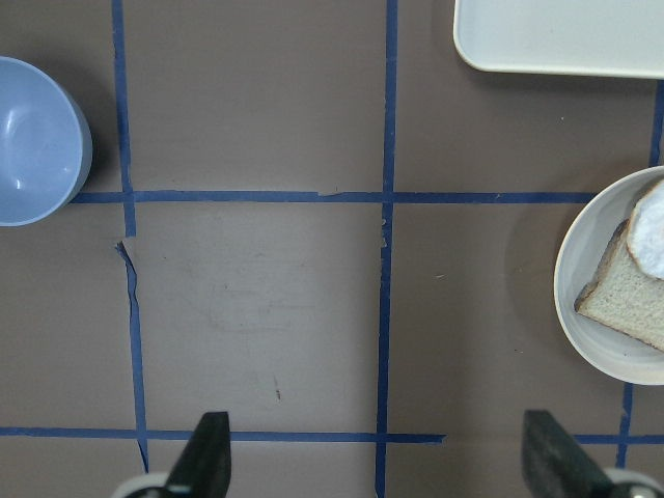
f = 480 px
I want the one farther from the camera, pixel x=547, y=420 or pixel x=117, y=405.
pixel x=117, y=405

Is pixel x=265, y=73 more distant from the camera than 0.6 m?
no

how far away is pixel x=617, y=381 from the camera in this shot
approximately 0.469 m

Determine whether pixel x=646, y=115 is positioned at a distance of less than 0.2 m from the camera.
no

